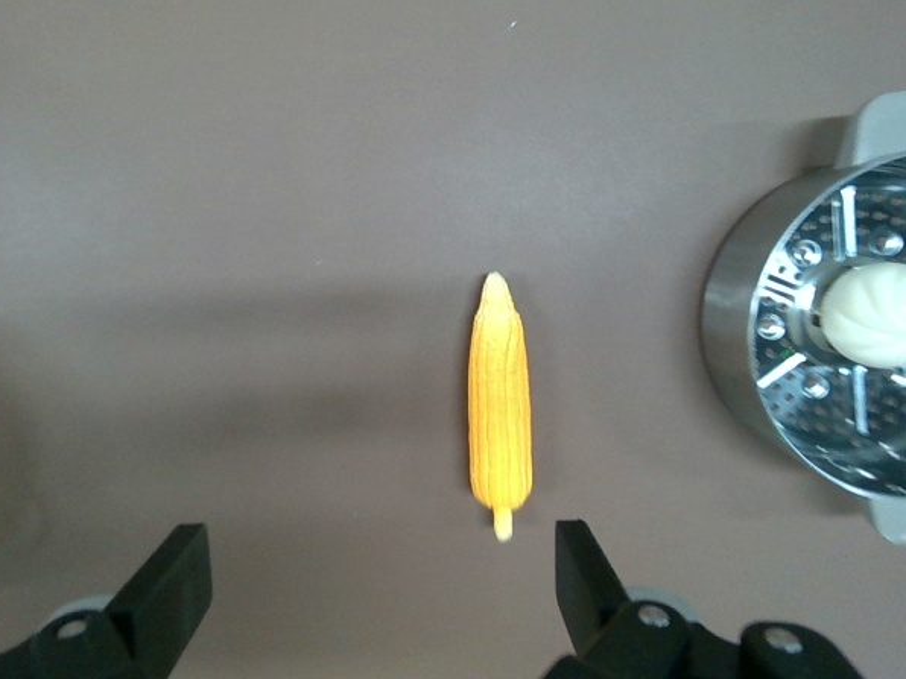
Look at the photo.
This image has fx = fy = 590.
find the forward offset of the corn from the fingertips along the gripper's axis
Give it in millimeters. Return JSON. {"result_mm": 277}
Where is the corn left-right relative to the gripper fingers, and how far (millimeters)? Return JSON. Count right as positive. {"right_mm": 71}
